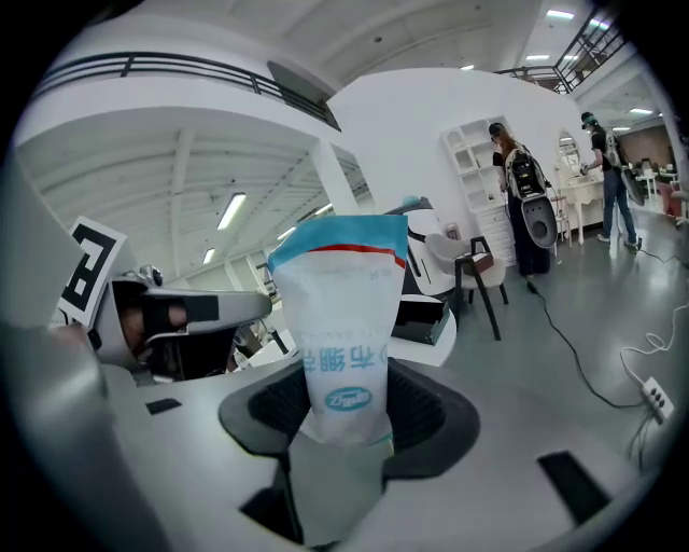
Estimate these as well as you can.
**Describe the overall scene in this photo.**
A wide fisheye view shows a bright indoor space with white walls, a grey floor and a railed upper level. A gripper is in the foreground, with a chair and white furniture beyond it. Two people wearing caps and backpack-like gear stand on the right, and cables run across the floor.

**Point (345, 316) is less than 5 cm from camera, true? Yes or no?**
No.

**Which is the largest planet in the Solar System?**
Jupiter

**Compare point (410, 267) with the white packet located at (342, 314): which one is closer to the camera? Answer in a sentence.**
Of point (410, 267) and the white packet located at (342, 314), nearest the camera position is the white packet located at (342, 314).

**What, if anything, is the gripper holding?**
It is holding a mostly white plastic packet with a teal top and a red stripe.

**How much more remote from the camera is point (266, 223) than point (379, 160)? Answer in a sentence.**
The offset in depth of point (266, 223) relative to point (379, 160) is 254 cm.

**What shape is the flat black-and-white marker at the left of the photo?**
The marker is roughly square.

